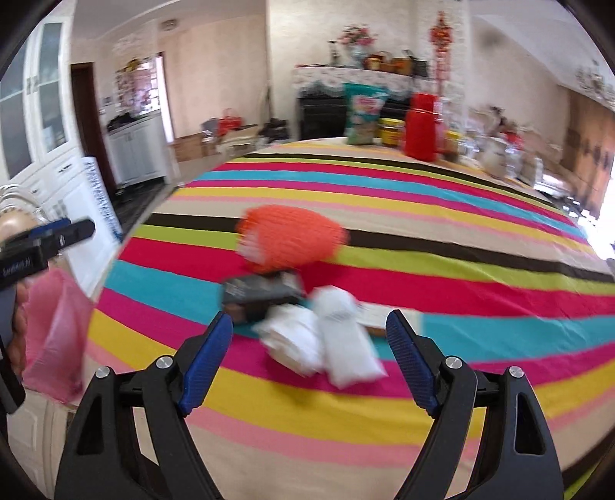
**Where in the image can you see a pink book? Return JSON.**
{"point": null}

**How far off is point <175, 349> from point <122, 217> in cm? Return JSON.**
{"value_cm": 273.3}

